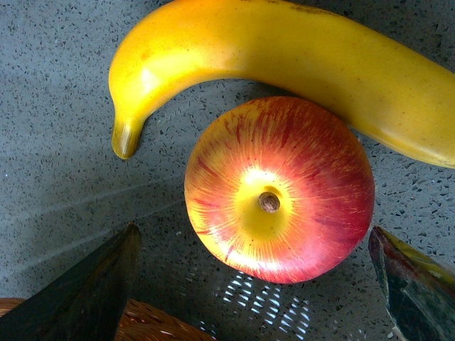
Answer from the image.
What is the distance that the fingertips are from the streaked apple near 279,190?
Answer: 19 mm
